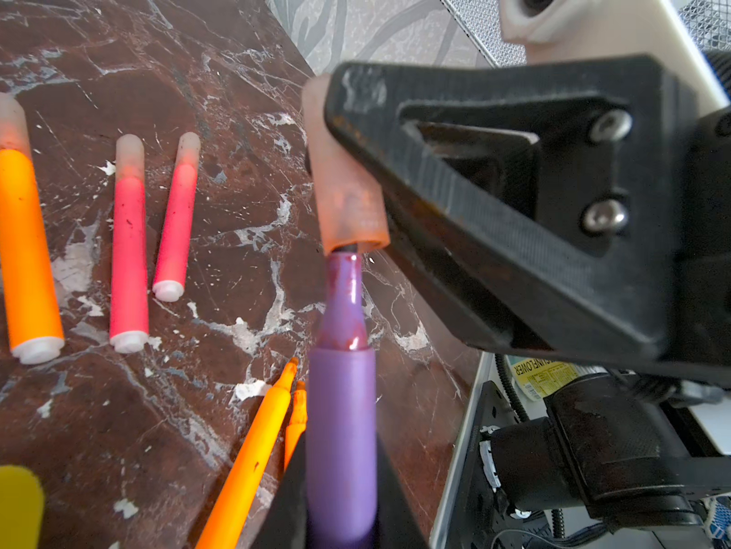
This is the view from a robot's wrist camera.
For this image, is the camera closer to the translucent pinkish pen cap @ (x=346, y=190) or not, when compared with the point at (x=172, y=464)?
Yes.

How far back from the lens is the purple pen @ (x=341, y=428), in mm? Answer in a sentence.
It's 60mm away.

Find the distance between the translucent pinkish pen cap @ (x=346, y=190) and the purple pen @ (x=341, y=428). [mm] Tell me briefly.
About 45mm.

